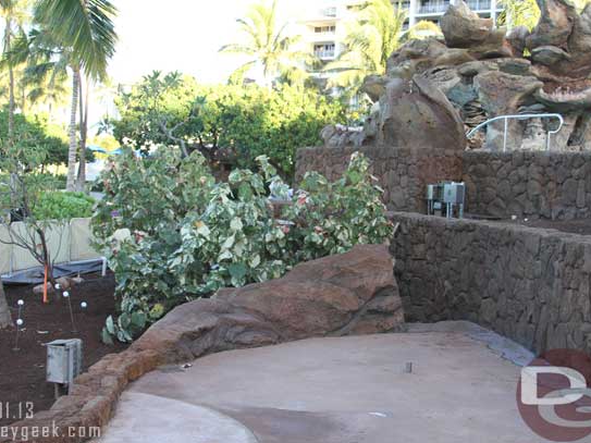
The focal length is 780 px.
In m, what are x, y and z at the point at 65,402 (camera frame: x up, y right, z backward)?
(-1.11, -1.41, -4.75)

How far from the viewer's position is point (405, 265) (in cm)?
1080

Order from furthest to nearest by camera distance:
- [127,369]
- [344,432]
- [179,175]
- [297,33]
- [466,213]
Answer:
[297,33] → [466,213] → [179,175] → [127,369] → [344,432]

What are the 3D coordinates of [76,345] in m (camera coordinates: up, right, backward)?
(-1.01, -1.78, -6.31)

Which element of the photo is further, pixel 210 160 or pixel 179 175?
pixel 210 160

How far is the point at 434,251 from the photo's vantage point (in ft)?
33.3

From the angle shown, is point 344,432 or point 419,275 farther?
point 419,275

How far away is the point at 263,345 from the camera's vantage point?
298 inches

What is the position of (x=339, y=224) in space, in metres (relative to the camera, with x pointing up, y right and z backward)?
(-0.04, 0.54, -9.59)

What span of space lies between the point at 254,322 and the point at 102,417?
3.03m

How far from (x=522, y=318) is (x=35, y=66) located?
105ft

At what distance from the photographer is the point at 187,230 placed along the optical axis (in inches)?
344

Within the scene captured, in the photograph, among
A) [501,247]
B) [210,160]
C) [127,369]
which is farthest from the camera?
[210,160]

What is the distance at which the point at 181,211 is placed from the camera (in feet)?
32.7

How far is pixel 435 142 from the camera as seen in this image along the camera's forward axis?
13277mm

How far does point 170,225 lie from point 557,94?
1567 centimetres

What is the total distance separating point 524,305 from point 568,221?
11.1 ft

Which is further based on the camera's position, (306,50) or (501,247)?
(306,50)

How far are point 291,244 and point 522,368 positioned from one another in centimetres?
385

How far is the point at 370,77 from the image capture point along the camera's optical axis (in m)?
22.6

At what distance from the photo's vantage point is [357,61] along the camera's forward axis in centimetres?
4509

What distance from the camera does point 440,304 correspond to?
396 inches

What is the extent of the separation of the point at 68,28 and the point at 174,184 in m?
2.76
